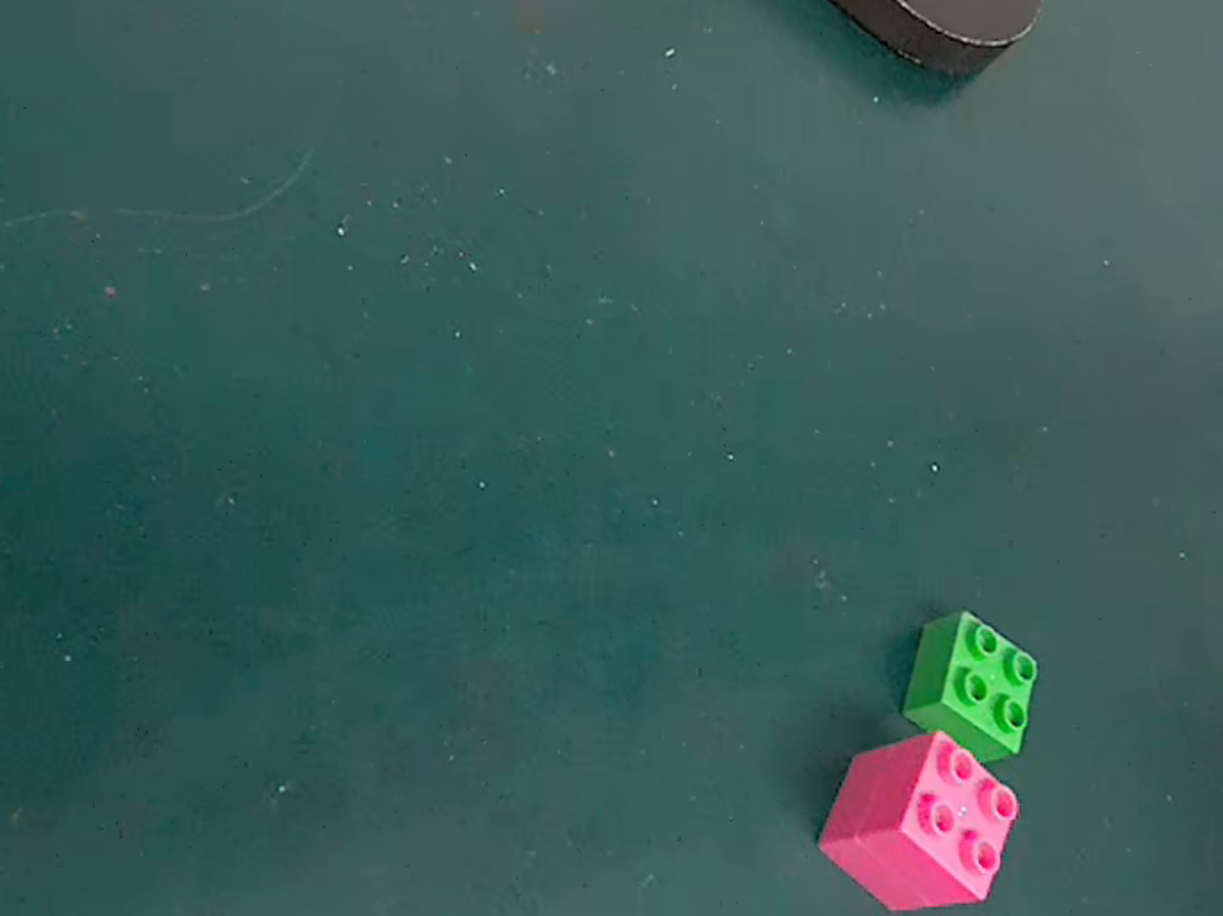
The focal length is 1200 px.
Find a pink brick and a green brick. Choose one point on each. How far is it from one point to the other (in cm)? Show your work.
Pink brick: at (922, 808), depth ≈ 31.5 cm
Green brick: at (970, 697), depth ≈ 35.6 cm
Offset across the image ≈ 3.3 cm
Depth offset = 35.6 − 31.5 = 4.1 cm
Total distance = √(offset across the image² + depth offset²) = √(3.3² + 4.1²) = 5.3 cm
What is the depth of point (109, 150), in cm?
30.5
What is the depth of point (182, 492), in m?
0.29
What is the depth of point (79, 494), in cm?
27.6
